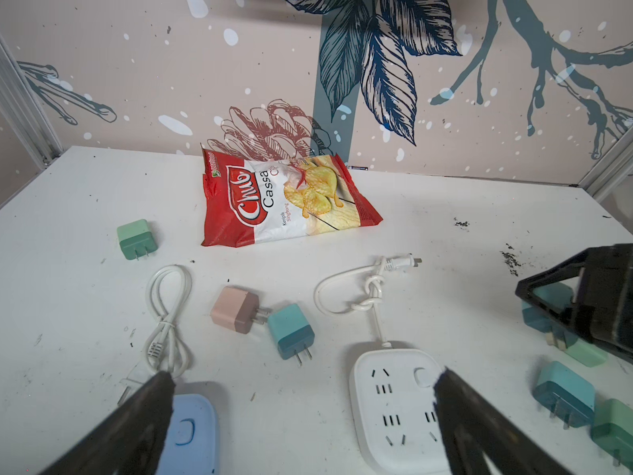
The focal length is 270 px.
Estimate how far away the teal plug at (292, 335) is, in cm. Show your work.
True size ≈ 4.2 cm
Edge pixels: (276, 344), (310, 326)
Size in pixels = √((310 - 276)² + (344 - 326)²) = 38 px
Distance from the camera = focal length · true size / size in pixels = 270 · 4.2 / 38 = 29.8 cm
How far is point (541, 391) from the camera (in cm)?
29.4
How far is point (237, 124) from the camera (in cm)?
55.2
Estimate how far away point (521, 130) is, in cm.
55.9
